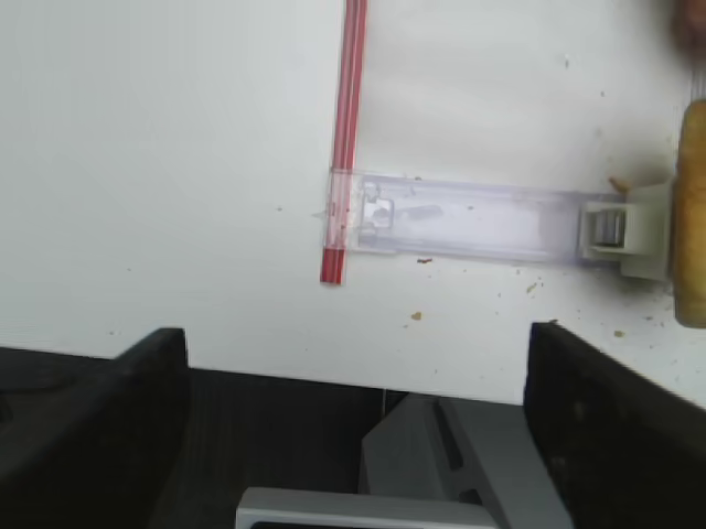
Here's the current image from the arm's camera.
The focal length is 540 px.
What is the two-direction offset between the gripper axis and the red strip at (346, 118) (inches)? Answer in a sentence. Move the gripper 0.1 inches to the left and 1.1 inches up.
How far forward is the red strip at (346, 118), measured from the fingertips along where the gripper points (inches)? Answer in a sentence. That'd be 6.4 inches.
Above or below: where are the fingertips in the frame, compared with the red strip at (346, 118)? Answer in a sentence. The fingertips appear below the red strip at (346, 118) in the frame.
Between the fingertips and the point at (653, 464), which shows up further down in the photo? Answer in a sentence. The point at (653, 464) is further down in the photo.
